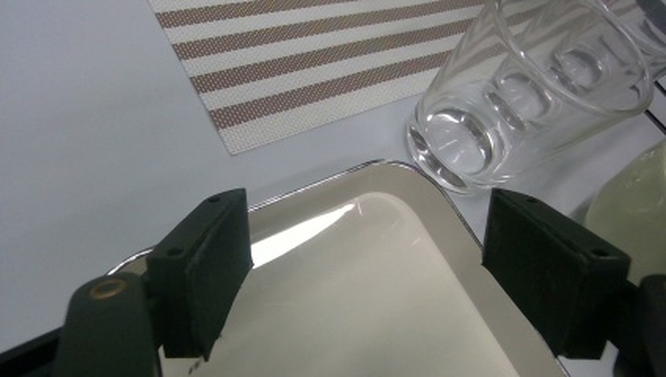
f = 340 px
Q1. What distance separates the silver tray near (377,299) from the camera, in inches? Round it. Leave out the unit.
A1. 6

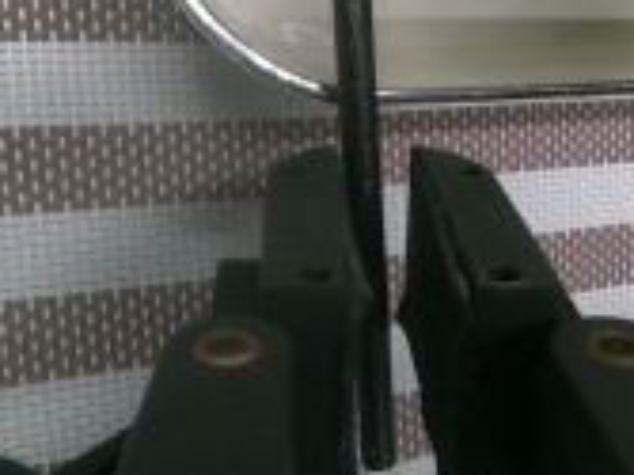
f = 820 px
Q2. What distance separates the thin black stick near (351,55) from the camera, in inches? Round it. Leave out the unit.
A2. 3

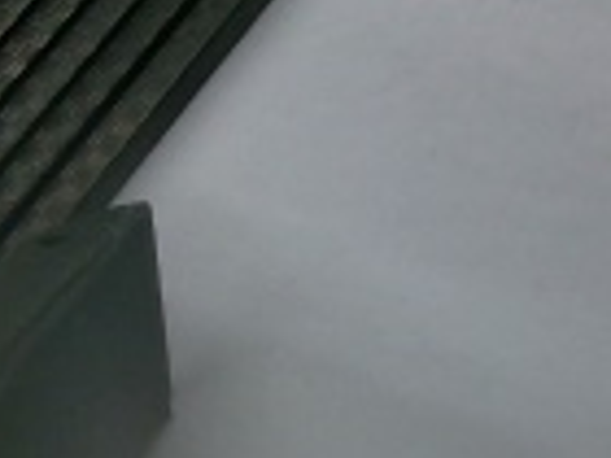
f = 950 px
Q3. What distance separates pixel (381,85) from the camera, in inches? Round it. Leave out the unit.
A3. 5

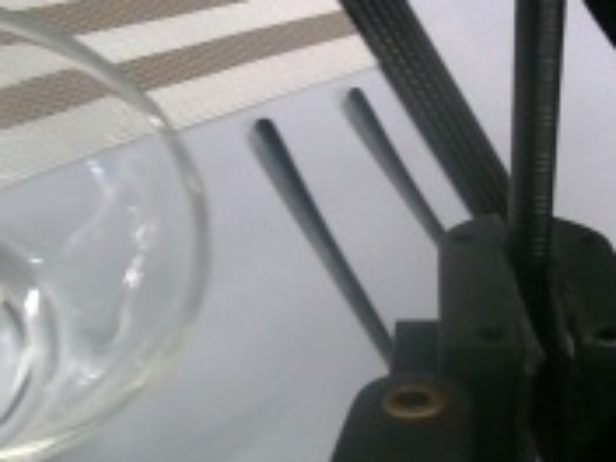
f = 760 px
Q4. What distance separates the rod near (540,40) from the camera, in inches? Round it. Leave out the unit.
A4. 3

